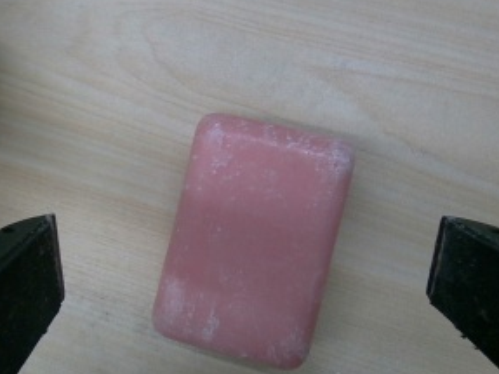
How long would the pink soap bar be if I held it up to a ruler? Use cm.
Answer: 7.5cm
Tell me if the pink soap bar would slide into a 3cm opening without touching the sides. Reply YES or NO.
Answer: NO
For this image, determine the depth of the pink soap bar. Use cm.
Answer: 12.0cm
